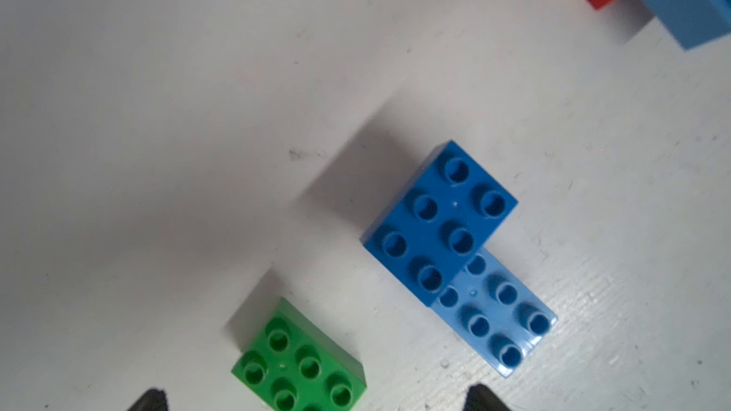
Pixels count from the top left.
Query: What's the distance between the green brick at column 299, row 372 and the light blue brick at column 499, row 317? No need to be exact.
Result: 8 cm.
Query: How far is the light blue brick at column 499, row 317 from me, looking through this camera? No need to be exact.
Result: 15 cm.
Query: What would the dark blue brick at column 440, row 219 measure tip to tip? No need to be exact.
Result: 5 cm.
